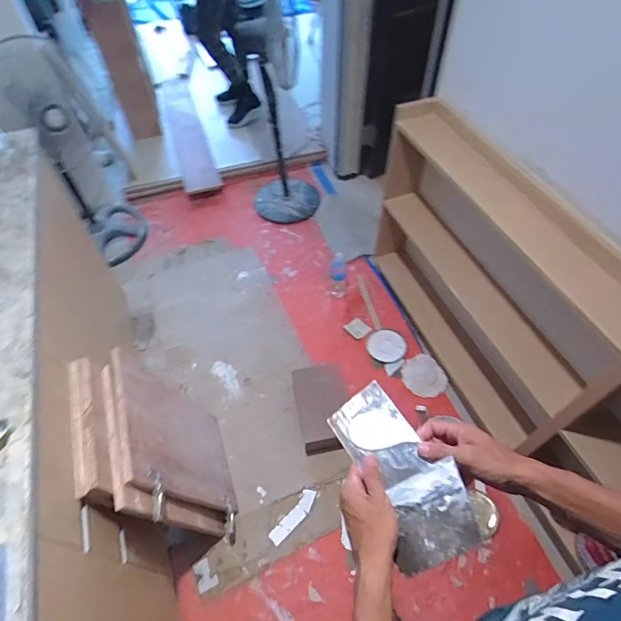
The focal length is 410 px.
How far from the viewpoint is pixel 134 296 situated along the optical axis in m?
2.045

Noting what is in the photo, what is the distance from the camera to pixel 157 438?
1.090m

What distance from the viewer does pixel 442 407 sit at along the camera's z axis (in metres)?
1.622

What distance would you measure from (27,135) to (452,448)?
138.9 centimetres

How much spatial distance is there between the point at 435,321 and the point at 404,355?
0.201 meters

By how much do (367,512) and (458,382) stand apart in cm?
128.5

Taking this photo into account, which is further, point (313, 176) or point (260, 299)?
point (313, 176)

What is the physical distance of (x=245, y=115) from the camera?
2.595m

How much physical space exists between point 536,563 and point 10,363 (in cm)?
153.0

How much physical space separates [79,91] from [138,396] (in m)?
1.752

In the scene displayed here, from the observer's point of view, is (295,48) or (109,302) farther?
(295,48)

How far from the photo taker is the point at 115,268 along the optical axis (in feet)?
6.850

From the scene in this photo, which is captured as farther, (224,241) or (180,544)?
(224,241)

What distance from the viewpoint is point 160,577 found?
115.7 centimetres

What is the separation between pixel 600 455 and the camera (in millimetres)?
1086

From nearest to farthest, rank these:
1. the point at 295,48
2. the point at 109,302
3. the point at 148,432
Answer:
the point at 148,432 → the point at 109,302 → the point at 295,48

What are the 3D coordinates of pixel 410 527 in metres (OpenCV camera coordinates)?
(0.120, 0.260, 0.493)

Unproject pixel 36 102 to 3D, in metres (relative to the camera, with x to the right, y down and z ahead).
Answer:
(-1.194, -0.906, 1.798)

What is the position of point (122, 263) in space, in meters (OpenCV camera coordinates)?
(-0.963, -0.239, 2.112)

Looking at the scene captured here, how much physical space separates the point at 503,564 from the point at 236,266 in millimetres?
1598

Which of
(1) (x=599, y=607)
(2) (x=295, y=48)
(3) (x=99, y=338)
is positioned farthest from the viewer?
(2) (x=295, y=48)

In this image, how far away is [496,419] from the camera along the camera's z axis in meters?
1.530

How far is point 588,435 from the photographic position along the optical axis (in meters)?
1.091
